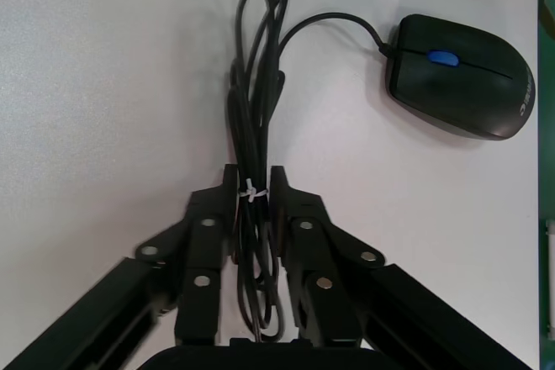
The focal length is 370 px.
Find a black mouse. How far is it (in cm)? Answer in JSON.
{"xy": [462, 76], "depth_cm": 20.0}
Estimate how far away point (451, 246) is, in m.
0.225
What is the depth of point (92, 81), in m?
0.159
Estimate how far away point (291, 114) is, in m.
0.189
